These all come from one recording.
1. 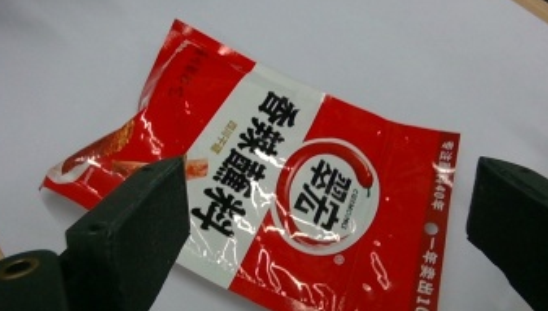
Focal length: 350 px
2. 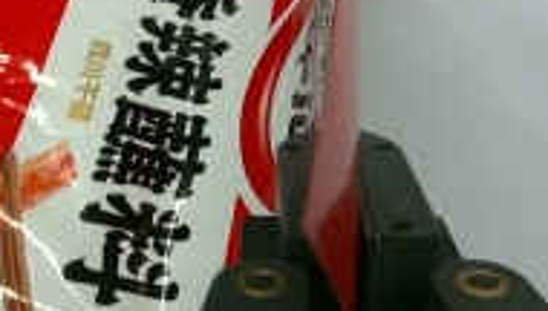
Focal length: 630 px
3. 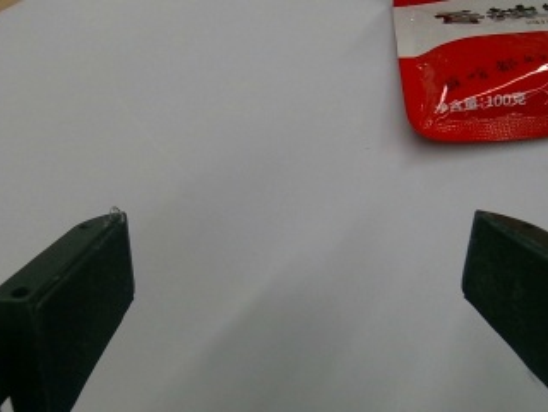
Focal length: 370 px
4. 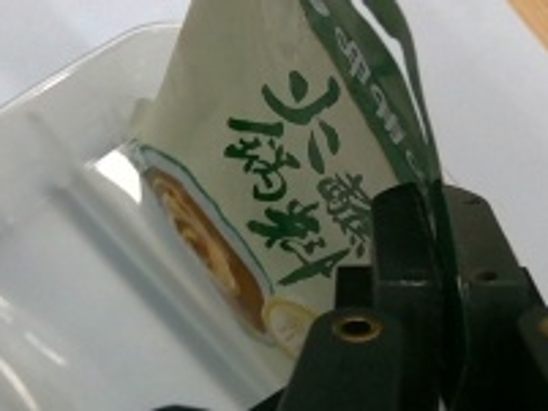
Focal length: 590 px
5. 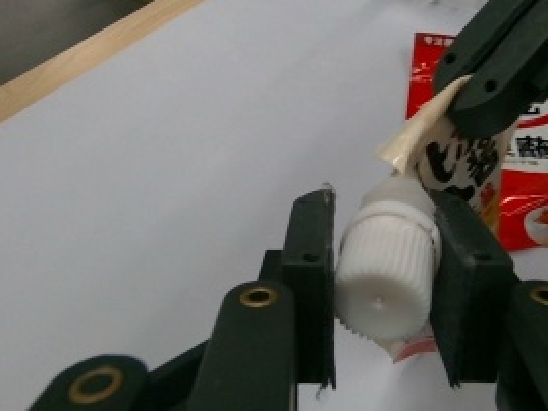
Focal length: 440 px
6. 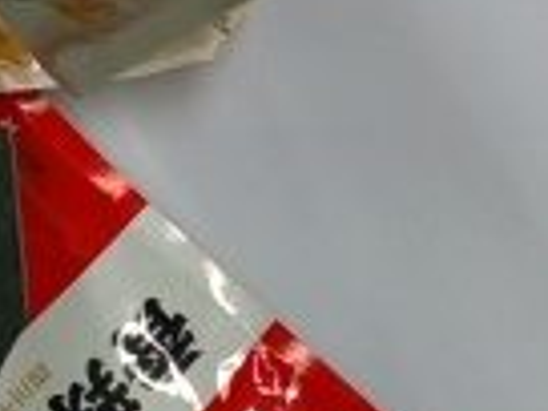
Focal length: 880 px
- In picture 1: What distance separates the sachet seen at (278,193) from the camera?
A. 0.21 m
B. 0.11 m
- A. 0.21 m
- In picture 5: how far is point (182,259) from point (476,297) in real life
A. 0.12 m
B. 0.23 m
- B. 0.23 m
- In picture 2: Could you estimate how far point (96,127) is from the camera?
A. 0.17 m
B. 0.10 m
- A. 0.17 m
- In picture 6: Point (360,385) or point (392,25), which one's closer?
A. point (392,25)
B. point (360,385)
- B. point (360,385)
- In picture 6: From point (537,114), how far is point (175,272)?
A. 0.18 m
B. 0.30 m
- A. 0.18 m
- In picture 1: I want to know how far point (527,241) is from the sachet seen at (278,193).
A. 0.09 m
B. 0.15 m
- B. 0.15 m
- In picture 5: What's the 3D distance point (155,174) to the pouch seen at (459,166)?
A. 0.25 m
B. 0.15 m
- A. 0.25 m
